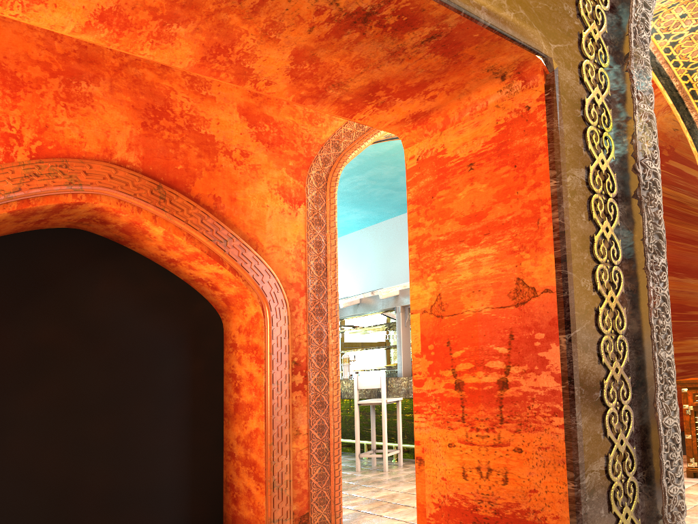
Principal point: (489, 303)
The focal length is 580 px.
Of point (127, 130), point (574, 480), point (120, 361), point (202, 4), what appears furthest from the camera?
point (120, 361)

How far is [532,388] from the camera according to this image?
2694 mm

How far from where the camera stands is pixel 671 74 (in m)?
5.87

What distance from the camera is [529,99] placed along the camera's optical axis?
2779mm

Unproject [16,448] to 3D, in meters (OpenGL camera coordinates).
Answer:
(-3.45, -1.06, -4.26)

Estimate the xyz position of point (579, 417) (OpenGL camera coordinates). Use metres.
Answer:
(0.40, -0.50, -2.55)

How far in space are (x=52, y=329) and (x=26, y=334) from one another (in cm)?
16

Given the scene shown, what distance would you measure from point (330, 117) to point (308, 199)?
894 mm

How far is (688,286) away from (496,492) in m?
8.79

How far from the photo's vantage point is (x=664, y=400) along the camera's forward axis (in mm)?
2916

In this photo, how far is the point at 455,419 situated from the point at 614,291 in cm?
104

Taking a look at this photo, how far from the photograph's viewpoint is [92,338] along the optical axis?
15.3 ft

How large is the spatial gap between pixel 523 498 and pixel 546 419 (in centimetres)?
40

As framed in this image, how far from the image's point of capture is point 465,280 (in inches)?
120

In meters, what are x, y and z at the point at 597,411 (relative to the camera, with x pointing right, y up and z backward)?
(0.50, -0.49, -2.65)

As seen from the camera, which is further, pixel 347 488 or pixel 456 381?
pixel 347 488

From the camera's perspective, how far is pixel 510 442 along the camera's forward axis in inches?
109

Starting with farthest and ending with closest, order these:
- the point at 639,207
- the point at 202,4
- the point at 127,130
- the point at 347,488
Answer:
the point at 347,488 > the point at 127,130 > the point at 639,207 > the point at 202,4

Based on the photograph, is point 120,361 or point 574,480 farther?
point 120,361

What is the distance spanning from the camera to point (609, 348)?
278 cm

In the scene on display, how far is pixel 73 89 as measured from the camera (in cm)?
406

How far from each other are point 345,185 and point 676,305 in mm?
6104

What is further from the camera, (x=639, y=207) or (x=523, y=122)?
(x=639, y=207)
